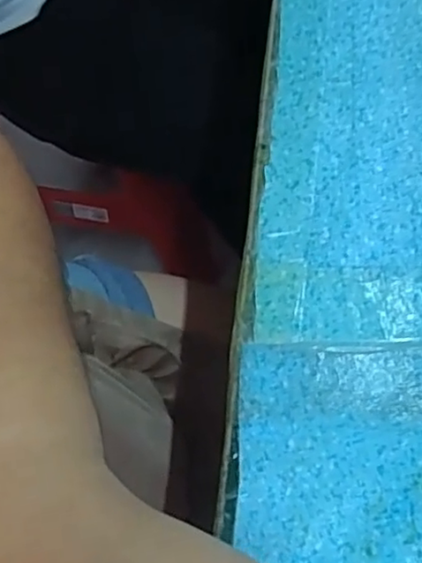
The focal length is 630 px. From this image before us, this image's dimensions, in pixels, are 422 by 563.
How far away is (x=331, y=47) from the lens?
0.30m

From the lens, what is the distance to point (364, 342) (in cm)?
23.4

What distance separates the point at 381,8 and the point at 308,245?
13.0 centimetres

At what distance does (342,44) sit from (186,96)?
0.32 meters

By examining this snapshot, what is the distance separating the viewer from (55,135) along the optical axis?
629 millimetres

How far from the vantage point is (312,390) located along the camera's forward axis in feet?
0.74

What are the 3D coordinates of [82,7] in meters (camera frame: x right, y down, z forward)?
(-0.107, -0.229, 0.558)

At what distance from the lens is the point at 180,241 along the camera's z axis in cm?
88.0

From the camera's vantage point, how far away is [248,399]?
8.95 inches

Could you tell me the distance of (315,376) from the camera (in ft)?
0.75

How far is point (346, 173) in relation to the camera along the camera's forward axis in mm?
267

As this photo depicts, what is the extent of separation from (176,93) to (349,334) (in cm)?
41.3

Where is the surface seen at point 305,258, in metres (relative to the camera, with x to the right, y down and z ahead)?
(0.038, -0.008, 0.251)

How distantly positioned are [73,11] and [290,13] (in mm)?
311

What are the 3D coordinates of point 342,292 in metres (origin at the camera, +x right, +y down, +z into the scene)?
(0.051, 0.005, 0.243)

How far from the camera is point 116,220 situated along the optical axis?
2.927 feet
